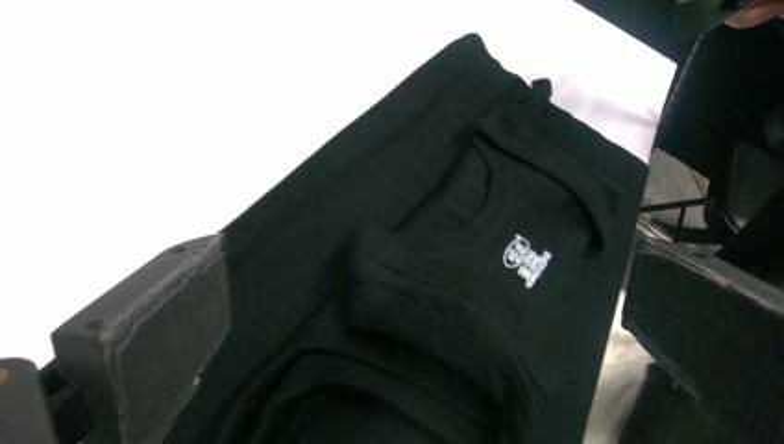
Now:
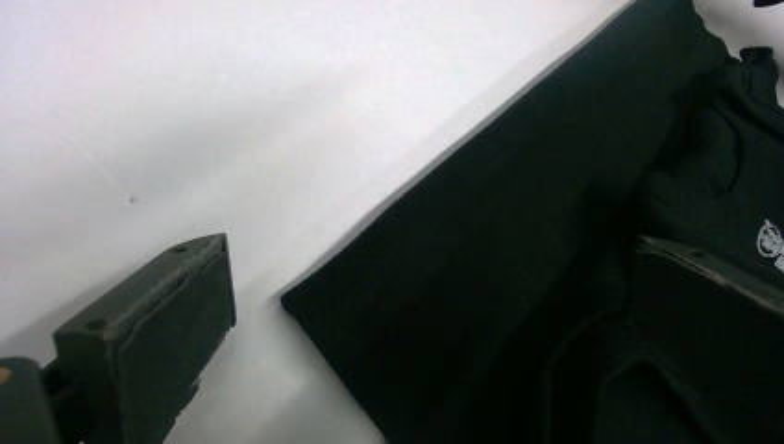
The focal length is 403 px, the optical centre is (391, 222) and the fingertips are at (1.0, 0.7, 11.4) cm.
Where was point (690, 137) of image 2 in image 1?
[445, 179]
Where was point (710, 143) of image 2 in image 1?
[451, 185]
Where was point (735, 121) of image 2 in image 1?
[487, 158]
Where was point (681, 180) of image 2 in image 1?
[415, 224]
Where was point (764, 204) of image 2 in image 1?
[513, 223]
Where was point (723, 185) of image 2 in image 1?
[465, 217]
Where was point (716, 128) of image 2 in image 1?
[464, 168]
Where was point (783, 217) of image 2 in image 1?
[534, 229]
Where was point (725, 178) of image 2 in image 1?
[467, 210]
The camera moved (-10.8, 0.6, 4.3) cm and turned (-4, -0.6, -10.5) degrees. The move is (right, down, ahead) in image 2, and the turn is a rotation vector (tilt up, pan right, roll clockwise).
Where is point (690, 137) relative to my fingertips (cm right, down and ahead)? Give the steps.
Match in image 1: (445, 179)
Lens distortion: small
Corrected for the turn = (445, 179) rotated by (4, 0.6, 10.5) degrees = (459, 161)
Disparity in x = 459 - 690 = -231 px
Pixels from centre = 459 - 391 = 68 px
Depth = (focal length * move right - pixels from centre * move ahead) / disparity = (403 * (-10.8) - 68 * 4.3) / (-231) = (-4352.4 - 292.4) / (-231) = -4644.8 / (-231) = 20.1 cm
Right of the camera ≈ 15.1 cm
Down from the camera ≈ -4.3 cm
From the fingertips = (right, down, depth) - fingertips = (15.1, -4.3, 20.1) - (1.0, 0.7, 11.4) = (14.1, -5.0, 8.7) cm
Would closing now pinch that exact spot? no
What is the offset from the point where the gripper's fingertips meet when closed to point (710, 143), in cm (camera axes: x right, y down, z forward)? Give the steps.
Match in image 1: (451, 185)
Lens distortion: small
Corrected for the turn = (451, 185) rotated by (4, 0.6, 10.5) degrees = (464, 169)
Disparity in x = 464 - 710 = -246 px
Pixels from centre = 464 - 391 = 73 px
Depth = (focal length * move right - pixels from centre * move ahead) / disparity = (403 * (-10.8) - 73 * 4.3) / (-246) = (-4352.4 - 313.9) / (-246) = -4666.3 / (-246) = 19.0 cm
Right of the camera ≈ 15.3 cm
Down from the camera ≈ -3.8 cm
From the fingertips = (right, down, depth) - fingertips = (15.3, -3.8, 19.0) - (1.0, 0.7, 11.4) = (14.3, -4.5, 7.6) cm
Would closing now pinch that exact spot? no
